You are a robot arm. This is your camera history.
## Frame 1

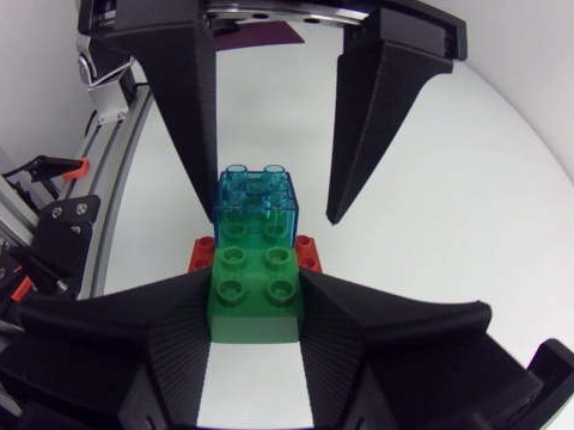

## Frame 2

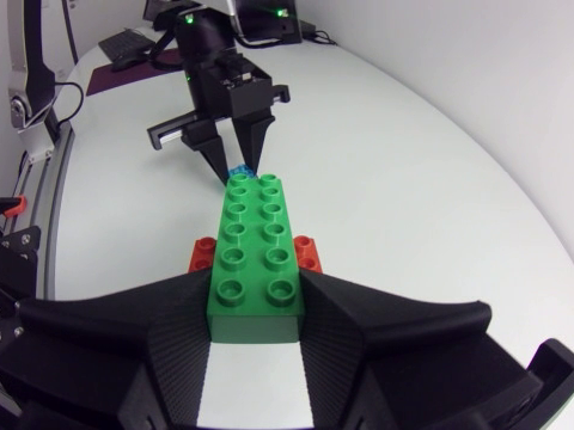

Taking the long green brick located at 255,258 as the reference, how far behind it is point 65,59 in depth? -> About 65.3 inches
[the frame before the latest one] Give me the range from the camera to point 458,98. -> About 18.7 inches
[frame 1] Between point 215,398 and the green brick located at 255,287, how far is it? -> About 6.4 inches
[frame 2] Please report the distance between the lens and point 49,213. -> About 10.1 inches
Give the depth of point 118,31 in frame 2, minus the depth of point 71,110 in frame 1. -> 29.8 inches
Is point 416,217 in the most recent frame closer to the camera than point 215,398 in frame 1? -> No
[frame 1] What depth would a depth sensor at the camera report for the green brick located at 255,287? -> About 3.7 inches
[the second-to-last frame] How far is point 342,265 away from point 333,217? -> About 6.1 inches
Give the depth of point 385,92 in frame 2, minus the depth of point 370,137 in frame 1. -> 21.6 inches
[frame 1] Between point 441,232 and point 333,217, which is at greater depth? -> Point 441,232
